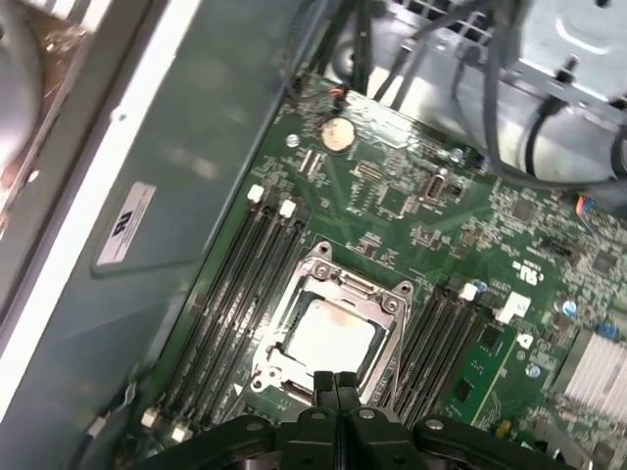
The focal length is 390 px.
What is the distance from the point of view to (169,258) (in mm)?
187

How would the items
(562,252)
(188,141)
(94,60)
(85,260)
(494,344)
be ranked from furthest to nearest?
1. (562,252)
2. (494,344)
3. (188,141)
4. (85,260)
5. (94,60)

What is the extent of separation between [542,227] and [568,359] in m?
0.081

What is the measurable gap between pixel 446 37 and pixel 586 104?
114mm

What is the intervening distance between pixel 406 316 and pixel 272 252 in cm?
9.0

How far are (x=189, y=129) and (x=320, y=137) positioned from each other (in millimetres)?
109

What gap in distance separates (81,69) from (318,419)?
0.110 meters

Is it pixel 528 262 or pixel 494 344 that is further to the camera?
pixel 528 262

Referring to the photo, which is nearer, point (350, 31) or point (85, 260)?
point (85, 260)

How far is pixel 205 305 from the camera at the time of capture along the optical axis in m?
0.240

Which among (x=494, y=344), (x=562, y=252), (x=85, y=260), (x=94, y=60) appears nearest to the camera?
(x=94, y=60)

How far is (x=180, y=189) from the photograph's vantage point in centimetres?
16.2

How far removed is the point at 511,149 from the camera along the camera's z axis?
249 millimetres

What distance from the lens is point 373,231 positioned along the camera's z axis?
0.784ft

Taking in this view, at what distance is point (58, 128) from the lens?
9.2 cm

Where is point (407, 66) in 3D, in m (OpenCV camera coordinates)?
(0.063, -0.113, 0.253)

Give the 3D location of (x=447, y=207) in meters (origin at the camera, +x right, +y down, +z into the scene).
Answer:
(0.083, -0.020, 0.238)

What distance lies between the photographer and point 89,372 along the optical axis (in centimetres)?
16.2

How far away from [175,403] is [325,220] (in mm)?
146

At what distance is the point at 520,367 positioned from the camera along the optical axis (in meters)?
0.237

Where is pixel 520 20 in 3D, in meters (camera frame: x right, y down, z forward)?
(0.087, -0.091, 0.159)

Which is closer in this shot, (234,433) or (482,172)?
(234,433)

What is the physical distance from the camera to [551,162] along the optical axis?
0.249m
